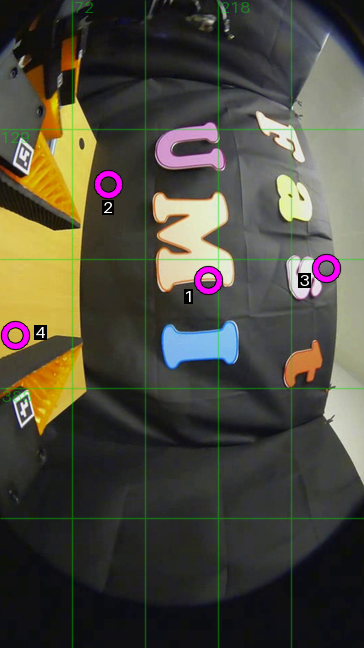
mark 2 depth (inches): 30
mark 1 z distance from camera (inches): 33
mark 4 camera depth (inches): 15
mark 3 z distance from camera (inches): 37
